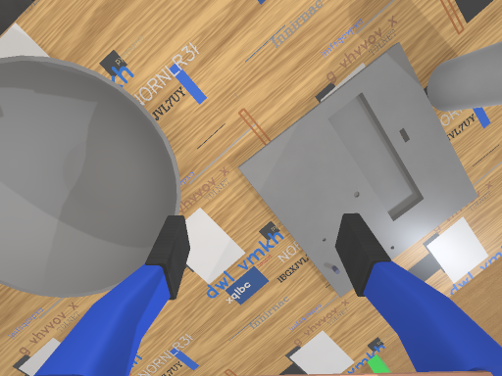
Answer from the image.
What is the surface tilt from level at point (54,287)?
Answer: 79°
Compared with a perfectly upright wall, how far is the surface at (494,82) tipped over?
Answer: 0°
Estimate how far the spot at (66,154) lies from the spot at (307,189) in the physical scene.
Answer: 238 millimetres
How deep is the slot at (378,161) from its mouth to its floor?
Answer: 8 millimetres
